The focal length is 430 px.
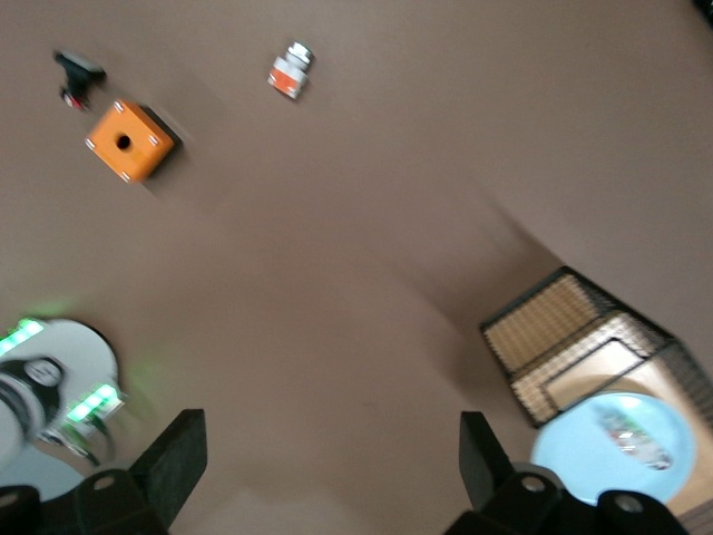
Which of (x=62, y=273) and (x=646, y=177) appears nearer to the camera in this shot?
(x=646, y=177)

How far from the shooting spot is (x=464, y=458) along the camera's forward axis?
0.142 metres

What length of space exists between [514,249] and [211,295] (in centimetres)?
46.5

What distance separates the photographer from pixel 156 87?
0.592 m

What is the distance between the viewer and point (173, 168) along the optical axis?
2.040 ft

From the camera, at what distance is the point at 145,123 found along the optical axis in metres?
0.549

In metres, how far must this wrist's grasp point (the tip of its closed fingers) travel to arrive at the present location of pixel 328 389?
0.561

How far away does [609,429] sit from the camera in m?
0.512

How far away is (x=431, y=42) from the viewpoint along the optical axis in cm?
55.7

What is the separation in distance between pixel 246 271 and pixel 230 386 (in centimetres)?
20.4

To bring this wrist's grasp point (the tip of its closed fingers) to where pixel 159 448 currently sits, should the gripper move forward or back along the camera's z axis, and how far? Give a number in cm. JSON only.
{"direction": "back", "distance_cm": 4.3}

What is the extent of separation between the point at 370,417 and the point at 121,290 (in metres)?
0.450

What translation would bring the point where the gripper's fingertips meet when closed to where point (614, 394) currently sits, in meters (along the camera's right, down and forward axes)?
(0.301, 0.077, 0.326)

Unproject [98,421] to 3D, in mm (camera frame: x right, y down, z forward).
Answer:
(-459, 263, 752)

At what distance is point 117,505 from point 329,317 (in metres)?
0.577

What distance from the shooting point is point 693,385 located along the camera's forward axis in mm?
501

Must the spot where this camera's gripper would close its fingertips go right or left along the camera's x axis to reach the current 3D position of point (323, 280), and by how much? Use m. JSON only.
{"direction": "left", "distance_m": 0.045}

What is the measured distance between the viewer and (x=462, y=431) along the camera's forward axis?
0.145m

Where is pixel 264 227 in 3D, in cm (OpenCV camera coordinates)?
(-14.1, -6.6, 63.9)

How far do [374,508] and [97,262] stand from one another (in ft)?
2.059

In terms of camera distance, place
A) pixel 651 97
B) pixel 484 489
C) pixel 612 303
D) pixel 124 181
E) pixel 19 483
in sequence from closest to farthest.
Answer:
pixel 484 489 → pixel 612 303 → pixel 651 97 → pixel 124 181 → pixel 19 483

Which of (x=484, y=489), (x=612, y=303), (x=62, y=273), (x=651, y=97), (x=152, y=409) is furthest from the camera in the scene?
(x=152, y=409)

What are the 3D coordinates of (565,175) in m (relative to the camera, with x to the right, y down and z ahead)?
(0.284, -0.134, 0.594)

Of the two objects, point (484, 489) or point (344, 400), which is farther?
point (344, 400)

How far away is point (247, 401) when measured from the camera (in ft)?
2.374

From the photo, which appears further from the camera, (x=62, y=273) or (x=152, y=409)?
(x=152, y=409)

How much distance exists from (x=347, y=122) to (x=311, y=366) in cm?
37.8
